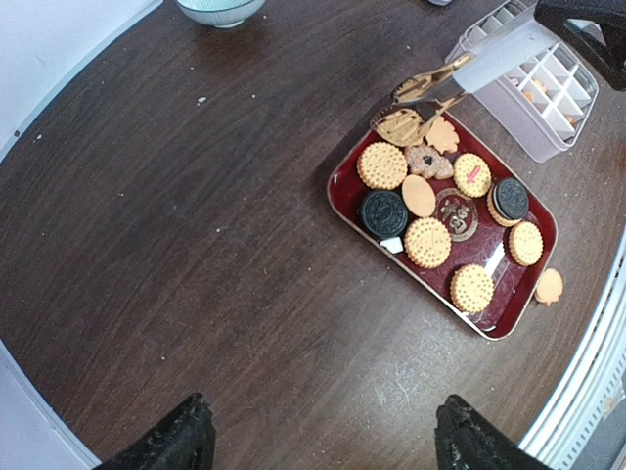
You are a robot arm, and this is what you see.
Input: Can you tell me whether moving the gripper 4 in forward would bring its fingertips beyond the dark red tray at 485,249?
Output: No.
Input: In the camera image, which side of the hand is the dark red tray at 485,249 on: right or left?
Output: Right.
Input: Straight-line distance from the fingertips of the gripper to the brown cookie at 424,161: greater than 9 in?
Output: Yes.
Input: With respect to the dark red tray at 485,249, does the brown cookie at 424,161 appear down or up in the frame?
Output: Up.
